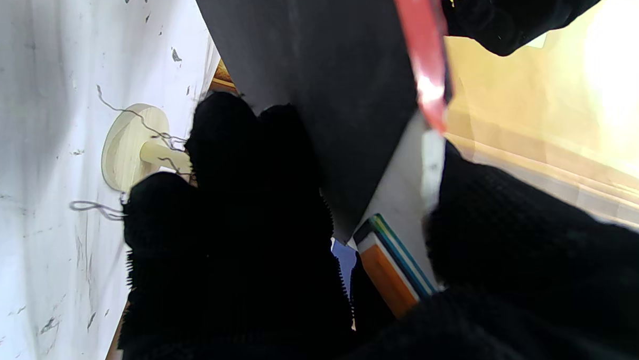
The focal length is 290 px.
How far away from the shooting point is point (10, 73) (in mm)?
150

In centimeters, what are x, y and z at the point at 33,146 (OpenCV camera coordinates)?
(-18.1, -2.1, 17.7)

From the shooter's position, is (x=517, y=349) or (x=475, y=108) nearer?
(x=517, y=349)

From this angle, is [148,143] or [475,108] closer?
[148,143]

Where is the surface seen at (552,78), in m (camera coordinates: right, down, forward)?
(0.457, -0.199, 0.570)

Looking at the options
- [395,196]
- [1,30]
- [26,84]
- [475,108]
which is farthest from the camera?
[475,108]

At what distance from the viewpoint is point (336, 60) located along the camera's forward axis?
0.07 metres

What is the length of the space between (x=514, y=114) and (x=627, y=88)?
246mm

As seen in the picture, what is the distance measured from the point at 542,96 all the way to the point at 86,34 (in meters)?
0.70

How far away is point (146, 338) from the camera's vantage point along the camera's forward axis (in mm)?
71

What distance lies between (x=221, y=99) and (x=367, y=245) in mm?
69

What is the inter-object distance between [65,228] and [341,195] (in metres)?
0.25

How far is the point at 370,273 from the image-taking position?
9.7 centimetres

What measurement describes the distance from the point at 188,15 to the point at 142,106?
0.399ft

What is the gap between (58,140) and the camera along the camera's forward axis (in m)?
0.19

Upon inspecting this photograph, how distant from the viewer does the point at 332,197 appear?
0.11 m

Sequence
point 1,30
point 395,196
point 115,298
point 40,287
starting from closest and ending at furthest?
point 395,196
point 1,30
point 40,287
point 115,298

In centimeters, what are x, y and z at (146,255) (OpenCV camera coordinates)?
(-4.9, 2.1, 8.0)

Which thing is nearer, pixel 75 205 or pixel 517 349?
pixel 517 349

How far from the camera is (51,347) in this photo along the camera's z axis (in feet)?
0.82

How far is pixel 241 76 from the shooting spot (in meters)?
0.15

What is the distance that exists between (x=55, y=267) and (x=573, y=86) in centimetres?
83.0

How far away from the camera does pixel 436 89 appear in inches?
2.28
